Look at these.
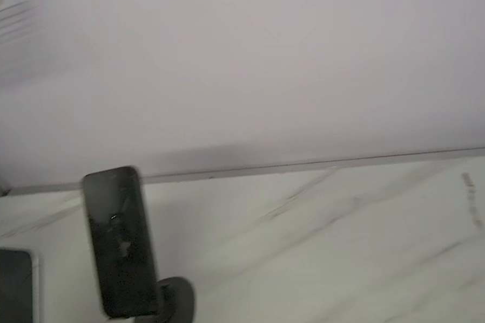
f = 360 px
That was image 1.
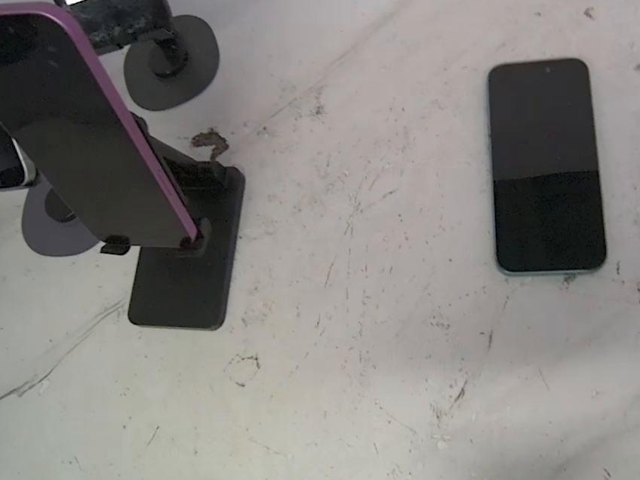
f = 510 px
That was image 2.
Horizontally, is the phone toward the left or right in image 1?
left

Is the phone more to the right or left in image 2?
right

